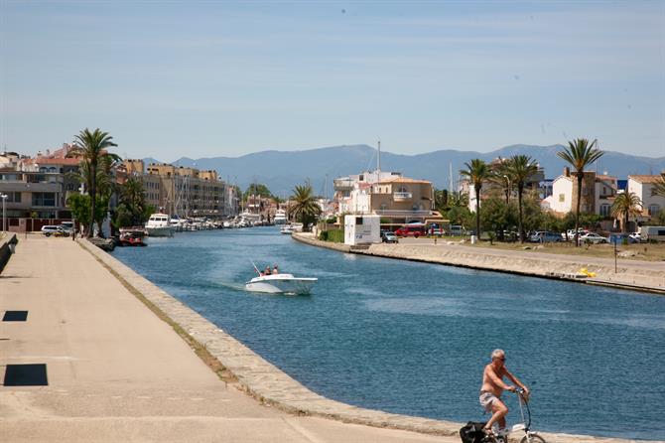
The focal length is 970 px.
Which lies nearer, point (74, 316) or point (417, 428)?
point (417, 428)

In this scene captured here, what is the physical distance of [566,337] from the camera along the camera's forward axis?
4300cm

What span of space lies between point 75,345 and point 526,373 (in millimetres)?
14861

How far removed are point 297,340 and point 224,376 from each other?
57.3 feet

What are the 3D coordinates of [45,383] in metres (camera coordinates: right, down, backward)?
(-6.23, 3.52, -21.09)

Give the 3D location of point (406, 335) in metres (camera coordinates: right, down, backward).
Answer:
(3.24, 4.97, -42.59)

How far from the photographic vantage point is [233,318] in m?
48.0

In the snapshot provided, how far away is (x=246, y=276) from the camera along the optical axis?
7794 cm

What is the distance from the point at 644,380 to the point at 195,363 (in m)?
15.3

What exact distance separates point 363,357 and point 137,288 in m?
16.7

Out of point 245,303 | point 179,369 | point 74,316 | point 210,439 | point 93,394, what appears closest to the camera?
point 210,439

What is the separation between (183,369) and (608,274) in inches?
2051

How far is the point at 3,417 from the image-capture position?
17.5 m

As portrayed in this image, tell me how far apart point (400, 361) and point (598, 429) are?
37.3 ft

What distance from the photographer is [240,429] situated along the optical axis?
17.0 metres

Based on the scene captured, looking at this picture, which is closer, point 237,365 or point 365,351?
point 237,365

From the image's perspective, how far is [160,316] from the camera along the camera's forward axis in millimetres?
35938

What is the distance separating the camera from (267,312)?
51.5 m

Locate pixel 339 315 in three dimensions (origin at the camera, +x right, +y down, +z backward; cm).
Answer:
(39, 490, -5084)

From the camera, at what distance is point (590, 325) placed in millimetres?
47219

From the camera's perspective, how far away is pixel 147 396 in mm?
19844

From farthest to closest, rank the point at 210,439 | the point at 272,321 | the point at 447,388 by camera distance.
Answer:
the point at 272,321 → the point at 447,388 → the point at 210,439

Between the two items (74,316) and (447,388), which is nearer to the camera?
(447,388)
